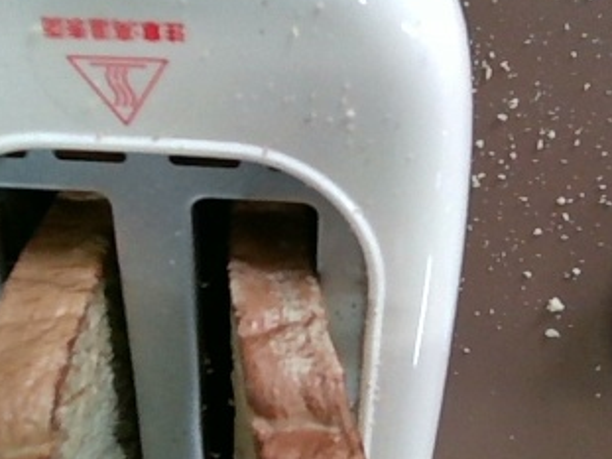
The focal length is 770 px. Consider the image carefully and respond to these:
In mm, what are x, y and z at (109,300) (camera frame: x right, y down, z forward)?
(-41, 15, 166)

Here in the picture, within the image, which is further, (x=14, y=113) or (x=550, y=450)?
(x=550, y=450)

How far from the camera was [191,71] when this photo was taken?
5.29 inches

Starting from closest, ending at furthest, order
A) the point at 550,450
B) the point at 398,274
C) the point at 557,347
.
1. the point at 398,274
2. the point at 557,347
3. the point at 550,450

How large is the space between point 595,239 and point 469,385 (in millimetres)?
97

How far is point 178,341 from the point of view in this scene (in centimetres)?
17.0

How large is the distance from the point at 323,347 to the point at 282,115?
43 millimetres

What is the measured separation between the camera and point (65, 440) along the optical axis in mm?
145

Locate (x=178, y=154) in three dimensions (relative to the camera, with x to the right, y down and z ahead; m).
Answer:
(-0.023, -0.014, 0.144)

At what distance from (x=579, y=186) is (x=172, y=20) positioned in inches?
9.16

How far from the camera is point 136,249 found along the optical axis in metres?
0.159

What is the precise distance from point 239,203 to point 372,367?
0.148 feet

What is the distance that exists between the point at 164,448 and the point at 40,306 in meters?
0.053

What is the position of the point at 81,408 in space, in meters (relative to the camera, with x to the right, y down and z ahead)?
(-0.044, 0.035, 0.154)

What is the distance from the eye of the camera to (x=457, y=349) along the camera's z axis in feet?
1.183

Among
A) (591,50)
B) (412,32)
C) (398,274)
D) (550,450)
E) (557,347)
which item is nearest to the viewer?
(412,32)

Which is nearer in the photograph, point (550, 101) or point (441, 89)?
point (441, 89)

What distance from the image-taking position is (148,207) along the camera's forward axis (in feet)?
0.504

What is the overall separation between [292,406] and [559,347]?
0.257 metres

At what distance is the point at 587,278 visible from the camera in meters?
0.338

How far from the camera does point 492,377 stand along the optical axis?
14.47 inches

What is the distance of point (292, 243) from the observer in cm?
15.7
